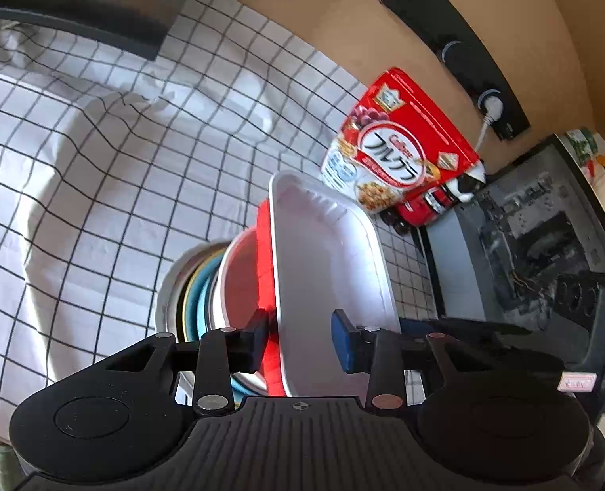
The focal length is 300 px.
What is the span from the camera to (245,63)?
0.390 metres

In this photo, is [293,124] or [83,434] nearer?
[83,434]

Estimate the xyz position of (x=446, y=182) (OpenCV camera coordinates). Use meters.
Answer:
(0.273, -0.118, 0.513)

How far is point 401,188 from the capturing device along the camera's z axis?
50.0 centimetres

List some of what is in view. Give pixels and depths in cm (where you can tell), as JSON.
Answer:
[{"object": "white rectangular tray", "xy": [326, 269], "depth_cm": 23.1}, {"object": "grey open computer case", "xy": [536, 241], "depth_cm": 43.0}, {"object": "pale outer bowl", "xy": [168, 296], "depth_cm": 23.4}, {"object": "red plate", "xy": [265, 241]}]

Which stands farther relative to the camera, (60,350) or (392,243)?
(392,243)

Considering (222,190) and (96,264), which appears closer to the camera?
(96,264)

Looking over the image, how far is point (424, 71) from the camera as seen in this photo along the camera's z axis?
428 millimetres

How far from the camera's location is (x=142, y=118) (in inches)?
13.72

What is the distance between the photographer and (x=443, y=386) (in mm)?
63

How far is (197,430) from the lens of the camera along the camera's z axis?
5.0cm

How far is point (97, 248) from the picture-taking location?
25.7cm

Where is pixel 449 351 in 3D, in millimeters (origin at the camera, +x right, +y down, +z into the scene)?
(47, 34, 83)

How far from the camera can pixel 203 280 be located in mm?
236

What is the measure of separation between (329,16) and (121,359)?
49.3 cm

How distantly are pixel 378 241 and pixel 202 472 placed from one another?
0.769ft

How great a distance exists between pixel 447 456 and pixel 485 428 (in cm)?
1.2

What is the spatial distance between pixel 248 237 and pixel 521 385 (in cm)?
18.6
